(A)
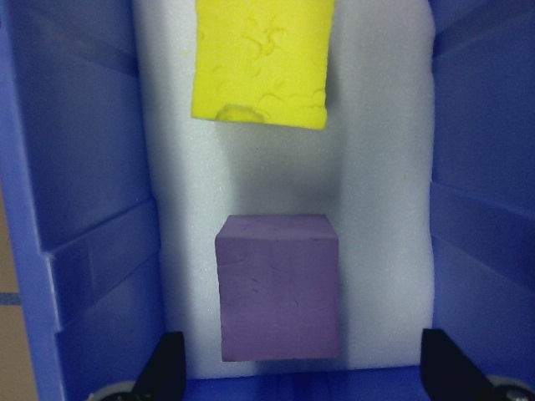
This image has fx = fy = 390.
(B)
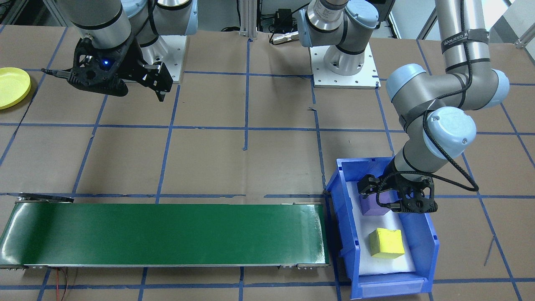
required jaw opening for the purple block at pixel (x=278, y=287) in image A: 5.6cm
